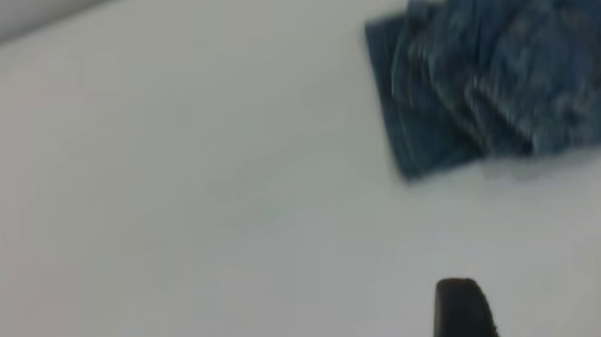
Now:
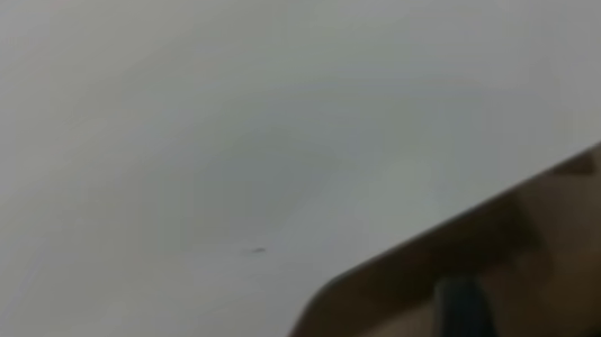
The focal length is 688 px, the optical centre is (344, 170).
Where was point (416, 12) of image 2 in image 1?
[499, 324]
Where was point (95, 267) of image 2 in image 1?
out of view
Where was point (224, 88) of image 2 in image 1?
out of view
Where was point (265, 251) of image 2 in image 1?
out of view
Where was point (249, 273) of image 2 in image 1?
out of view
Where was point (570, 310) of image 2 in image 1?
out of view
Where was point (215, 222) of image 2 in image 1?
out of view
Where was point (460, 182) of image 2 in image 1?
out of view
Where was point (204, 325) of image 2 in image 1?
out of view
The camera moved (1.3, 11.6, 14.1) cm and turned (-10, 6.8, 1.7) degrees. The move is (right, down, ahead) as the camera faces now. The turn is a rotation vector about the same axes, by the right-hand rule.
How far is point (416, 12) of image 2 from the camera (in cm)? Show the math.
In image 1: (499, 324)
Lens distortion: small
Without the rotation = (499, 324) rotated by (10, -6.8, -1.7) degrees = (415, 196)
Disparity in y = 196 − 12 = 184 px
Pixels from centre = 196 − 170 = 26 px
Depth = (focal length × move down − pixels from centre × move ahead) / disparity = (688 × 11.6 − 26 × 14.1) / 184 = (7980.8 − 366.6) / 184 = 7614.2 / 184 = 41.4 cm
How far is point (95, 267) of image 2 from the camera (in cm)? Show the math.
In image 1: out of view, so can't triangulate
Depth ≈ 36.2 cm
